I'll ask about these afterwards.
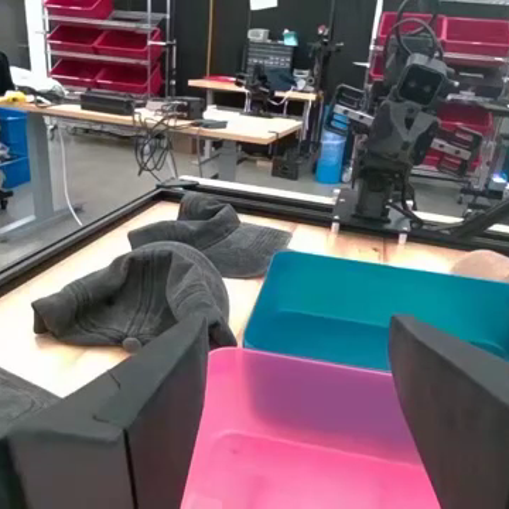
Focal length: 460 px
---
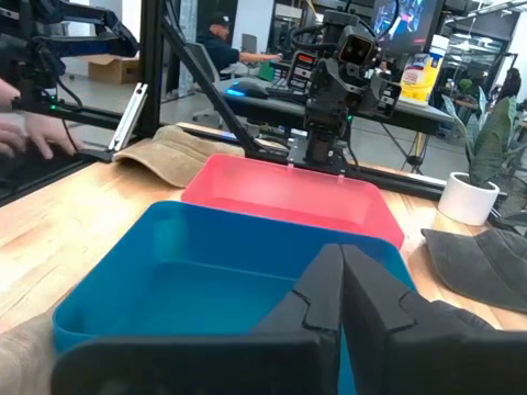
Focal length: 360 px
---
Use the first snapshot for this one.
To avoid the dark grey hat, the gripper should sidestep right.
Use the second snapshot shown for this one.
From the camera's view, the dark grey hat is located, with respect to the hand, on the right.
